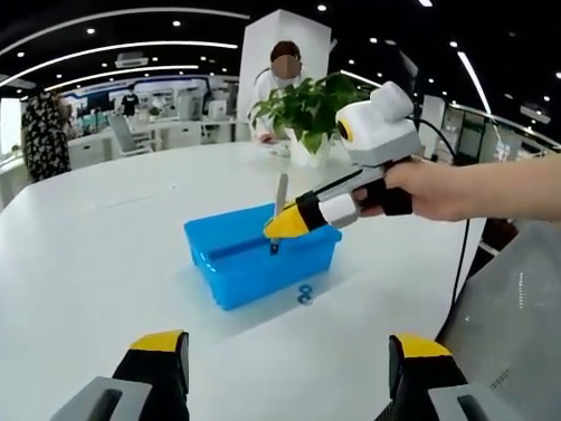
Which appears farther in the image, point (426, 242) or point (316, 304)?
point (426, 242)

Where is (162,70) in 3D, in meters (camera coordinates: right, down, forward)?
(-2.598, -3.073, 4.013)

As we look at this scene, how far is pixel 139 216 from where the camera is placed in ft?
1.33

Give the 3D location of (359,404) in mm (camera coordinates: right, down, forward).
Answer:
(63, 160, 136)

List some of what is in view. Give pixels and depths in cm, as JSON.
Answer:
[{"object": "washer", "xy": [303, 293], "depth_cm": 26.3}]

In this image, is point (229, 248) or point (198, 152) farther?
point (198, 152)

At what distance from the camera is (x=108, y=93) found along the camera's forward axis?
3.56m

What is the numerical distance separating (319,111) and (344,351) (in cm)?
62.0

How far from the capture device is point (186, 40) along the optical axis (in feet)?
11.46

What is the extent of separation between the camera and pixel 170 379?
62 millimetres

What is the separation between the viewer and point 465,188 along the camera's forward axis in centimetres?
17.5

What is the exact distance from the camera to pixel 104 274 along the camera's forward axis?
250 mm

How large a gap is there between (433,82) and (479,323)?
5.14 meters

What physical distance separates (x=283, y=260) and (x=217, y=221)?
11.4 centimetres

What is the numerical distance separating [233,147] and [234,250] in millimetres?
834

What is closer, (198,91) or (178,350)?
(178,350)

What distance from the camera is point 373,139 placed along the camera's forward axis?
0.20 metres

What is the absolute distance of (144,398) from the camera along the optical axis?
0.154 feet
